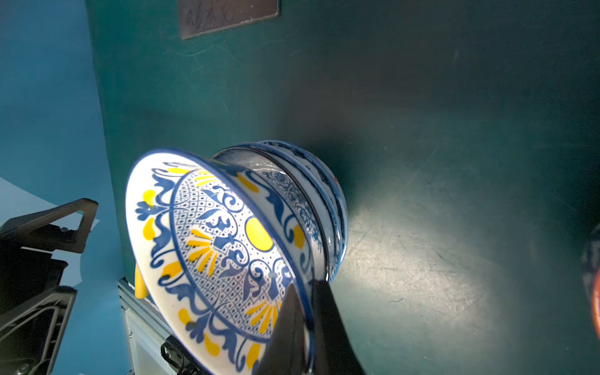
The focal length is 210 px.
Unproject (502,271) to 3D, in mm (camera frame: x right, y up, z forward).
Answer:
(145, -61, 150)

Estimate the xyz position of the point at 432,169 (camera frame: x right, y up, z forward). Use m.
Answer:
(0.101, 0.008, 0.159)

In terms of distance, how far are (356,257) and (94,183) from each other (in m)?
0.532

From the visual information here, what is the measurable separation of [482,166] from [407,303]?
122 millimetres

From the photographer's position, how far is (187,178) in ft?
0.420

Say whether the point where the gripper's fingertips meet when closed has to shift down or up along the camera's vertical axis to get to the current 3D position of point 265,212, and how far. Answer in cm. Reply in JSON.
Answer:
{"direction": "up", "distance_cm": 4.0}

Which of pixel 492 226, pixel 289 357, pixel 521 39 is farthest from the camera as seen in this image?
pixel 492 226

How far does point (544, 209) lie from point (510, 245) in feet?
0.096

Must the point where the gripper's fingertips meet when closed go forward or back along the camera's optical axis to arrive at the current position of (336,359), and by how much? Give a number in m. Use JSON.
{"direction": "back", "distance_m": 0.036}

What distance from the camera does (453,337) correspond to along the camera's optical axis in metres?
0.173

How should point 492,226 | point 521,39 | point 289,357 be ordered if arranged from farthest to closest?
point 492,226, point 521,39, point 289,357

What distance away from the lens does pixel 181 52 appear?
0.267 meters

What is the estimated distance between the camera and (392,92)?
0.534ft

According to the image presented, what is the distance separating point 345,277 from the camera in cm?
21.2

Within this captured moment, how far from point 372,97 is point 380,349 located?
0.222 m

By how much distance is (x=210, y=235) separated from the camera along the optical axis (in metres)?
0.149

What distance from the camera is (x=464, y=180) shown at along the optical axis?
0.151 meters

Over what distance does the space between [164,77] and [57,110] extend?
251 millimetres

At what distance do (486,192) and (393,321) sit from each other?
13.3 cm

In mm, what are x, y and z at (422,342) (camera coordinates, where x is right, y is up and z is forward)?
(110, -134, 186)

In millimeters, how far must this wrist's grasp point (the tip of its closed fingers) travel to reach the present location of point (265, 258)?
60

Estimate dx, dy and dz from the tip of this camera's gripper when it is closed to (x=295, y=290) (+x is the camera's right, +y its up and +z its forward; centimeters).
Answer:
(-0.6, 0.9, -0.9)

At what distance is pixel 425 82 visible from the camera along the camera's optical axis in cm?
15.2

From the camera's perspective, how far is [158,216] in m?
0.136

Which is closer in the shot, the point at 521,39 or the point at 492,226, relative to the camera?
the point at 521,39

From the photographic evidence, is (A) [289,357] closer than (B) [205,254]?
Yes

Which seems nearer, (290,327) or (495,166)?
(290,327)
